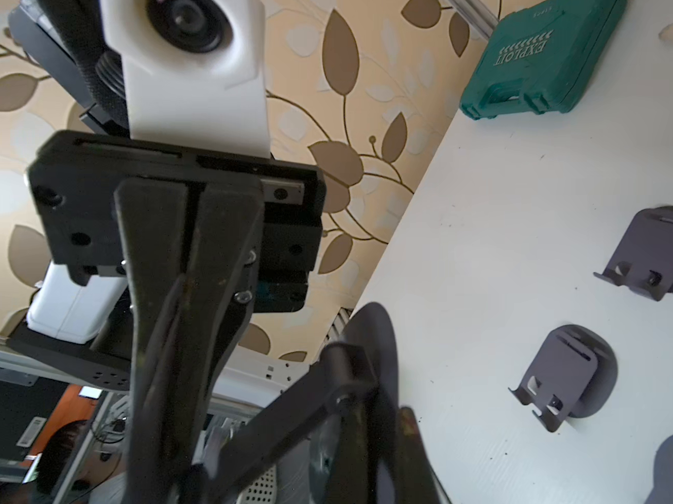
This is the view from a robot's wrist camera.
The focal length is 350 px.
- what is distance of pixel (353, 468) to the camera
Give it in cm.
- Maybe 7.5 cm.
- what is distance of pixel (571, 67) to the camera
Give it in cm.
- Maybe 44.1 cm.
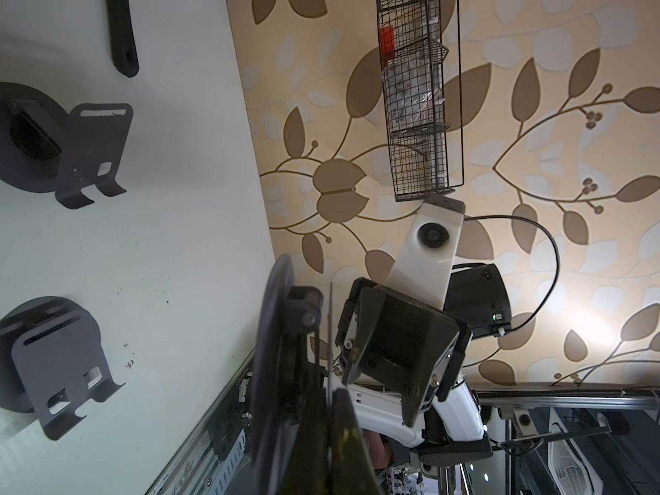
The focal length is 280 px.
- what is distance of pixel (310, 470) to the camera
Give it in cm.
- Maybe 6.1 cm.
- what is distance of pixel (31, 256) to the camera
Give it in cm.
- Maybe 23.2 cm.
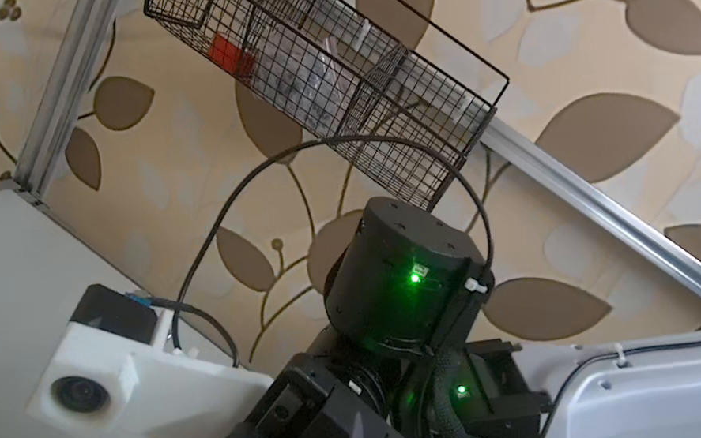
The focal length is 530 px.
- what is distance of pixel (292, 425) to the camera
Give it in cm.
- Maybe 19.7 cm.
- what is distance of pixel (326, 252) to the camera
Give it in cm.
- Maybe 73.3 cm.
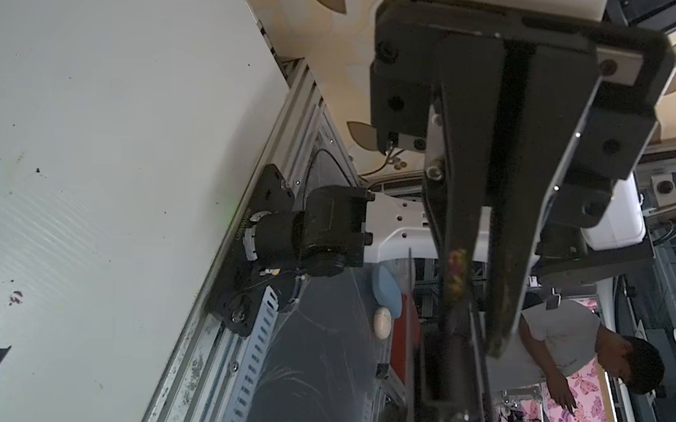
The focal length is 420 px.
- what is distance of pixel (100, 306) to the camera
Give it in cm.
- Maybe 35.7 cm.
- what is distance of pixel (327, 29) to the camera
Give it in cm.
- Maybe 66.1 cm.
